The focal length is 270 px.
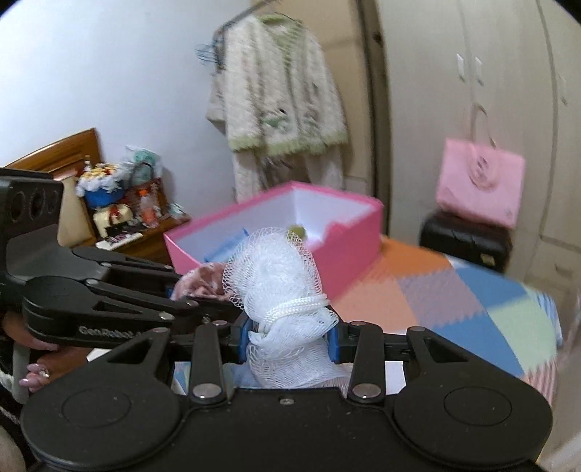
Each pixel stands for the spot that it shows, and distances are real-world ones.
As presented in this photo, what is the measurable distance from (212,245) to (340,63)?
1.151 metres

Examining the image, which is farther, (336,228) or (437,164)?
(437,164)

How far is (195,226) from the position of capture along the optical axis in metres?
0.406

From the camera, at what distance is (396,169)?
104.2 centimetres

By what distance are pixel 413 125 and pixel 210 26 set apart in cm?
128.8

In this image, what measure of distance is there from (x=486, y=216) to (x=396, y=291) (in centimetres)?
64.0

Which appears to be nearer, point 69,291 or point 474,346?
point 69,291

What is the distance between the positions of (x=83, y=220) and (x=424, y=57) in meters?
1.633

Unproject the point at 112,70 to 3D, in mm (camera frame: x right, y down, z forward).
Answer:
(-898, -937, 937)

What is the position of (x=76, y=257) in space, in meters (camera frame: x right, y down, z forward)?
(-0.146, 0.004, 0.147)

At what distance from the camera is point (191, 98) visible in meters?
1.300

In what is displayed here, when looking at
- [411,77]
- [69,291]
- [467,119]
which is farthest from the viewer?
[411,77]

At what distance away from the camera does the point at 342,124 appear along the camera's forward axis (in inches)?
43.84

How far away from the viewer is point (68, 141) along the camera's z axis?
0.927 metres

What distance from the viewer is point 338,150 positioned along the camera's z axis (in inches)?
50.79

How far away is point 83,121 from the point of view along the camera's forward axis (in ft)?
3.155

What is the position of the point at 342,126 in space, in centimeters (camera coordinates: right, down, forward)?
(25.7, -57.0, 111.6)

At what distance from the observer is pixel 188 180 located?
58.71 inches

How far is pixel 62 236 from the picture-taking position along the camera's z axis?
0.957 metres

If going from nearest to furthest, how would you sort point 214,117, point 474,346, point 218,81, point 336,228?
point 474,346, point 336,228, point 218,81, point 214,117

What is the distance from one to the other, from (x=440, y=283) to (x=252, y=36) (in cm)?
107.1

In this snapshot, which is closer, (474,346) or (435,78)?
(474,346)

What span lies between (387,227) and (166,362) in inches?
50.66
